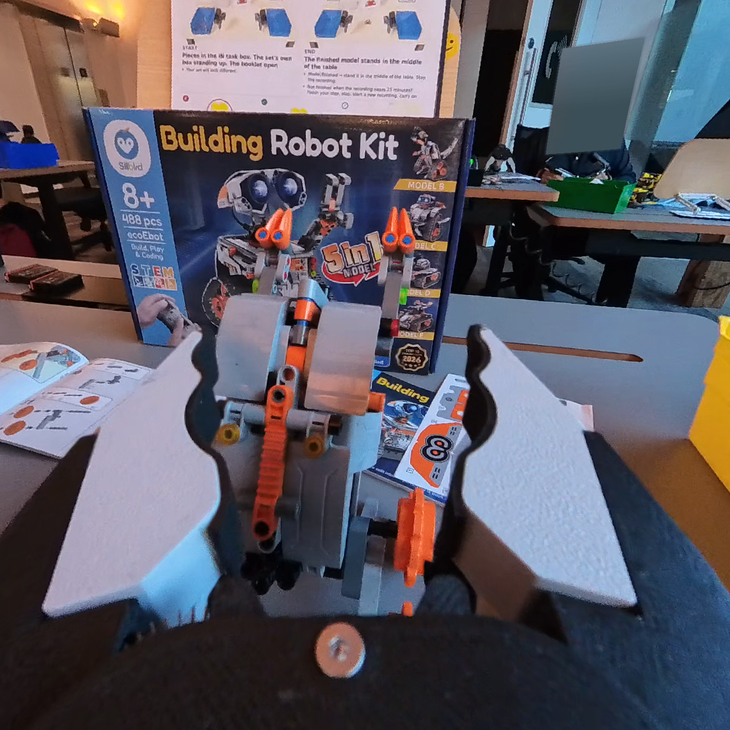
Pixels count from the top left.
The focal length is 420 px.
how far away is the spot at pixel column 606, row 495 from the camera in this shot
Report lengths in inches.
3.0

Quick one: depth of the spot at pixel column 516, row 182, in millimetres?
1723

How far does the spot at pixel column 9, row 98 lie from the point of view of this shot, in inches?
186.7

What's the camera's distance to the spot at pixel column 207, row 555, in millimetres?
69

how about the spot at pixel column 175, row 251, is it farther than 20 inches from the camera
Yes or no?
No

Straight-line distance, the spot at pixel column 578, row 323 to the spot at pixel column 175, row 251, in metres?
0.499

